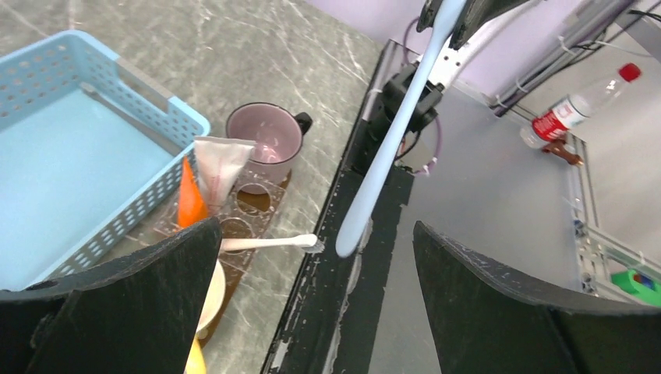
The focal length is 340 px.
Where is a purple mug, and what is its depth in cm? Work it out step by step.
Pixel: (260, 122)
Edge pixels: (227, 119), (299, 152)
Span in the image = √((299 − 227)² + (152 − 119)²) = 79 px
Real span ≈ 9.0 cm
Depth = focal length × real span / span in the image = 340 × 9.0 / 79 = 38.7 cm
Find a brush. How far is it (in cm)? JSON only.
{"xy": [306, 241], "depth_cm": 26.3}
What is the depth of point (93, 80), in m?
0.45
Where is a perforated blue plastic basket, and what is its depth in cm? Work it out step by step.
Pixel: (90, 161)
Edge pixels: (104, 46), (104, 252)
Span in the image = 252 − 46 = 206 px
Real span ≈ 24.4 cm
Depth = focal length × real span / span in the image = 340 × 24.4 / 206 = 40.3 cm
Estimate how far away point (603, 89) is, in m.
0.64
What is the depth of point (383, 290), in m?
0.47
